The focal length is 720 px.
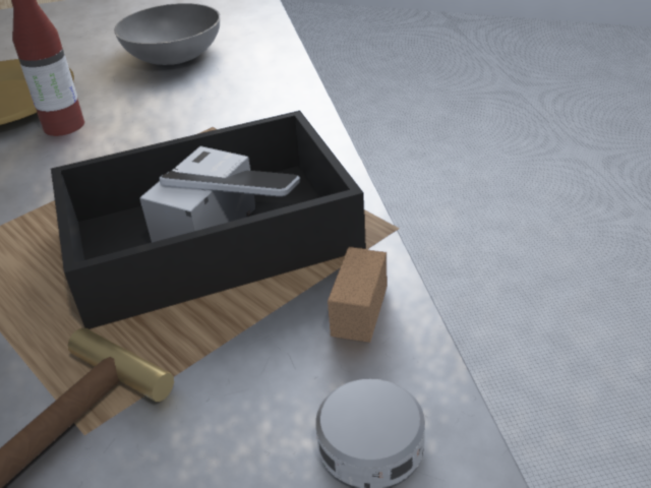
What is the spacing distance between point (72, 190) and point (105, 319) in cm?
19.4

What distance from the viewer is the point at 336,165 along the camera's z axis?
778 millimetres

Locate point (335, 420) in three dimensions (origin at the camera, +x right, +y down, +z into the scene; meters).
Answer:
(0.007, 0.137, 0.561)

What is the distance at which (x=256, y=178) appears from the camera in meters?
0.776

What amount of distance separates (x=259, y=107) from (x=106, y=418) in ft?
1.868

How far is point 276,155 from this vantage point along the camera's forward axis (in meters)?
0.896

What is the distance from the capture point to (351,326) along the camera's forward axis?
665mm

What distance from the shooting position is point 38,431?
58.4cm

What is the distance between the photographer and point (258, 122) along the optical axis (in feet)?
2.836

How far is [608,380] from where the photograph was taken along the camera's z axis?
1397 mm

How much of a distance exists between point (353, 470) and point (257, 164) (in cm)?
45.8

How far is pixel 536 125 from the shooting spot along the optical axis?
7.131 feet

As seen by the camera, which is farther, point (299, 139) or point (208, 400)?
point (299, 139)

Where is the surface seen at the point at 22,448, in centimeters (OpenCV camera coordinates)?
(-24.2, 16.4, 57.3)

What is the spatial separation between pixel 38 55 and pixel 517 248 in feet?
3.835
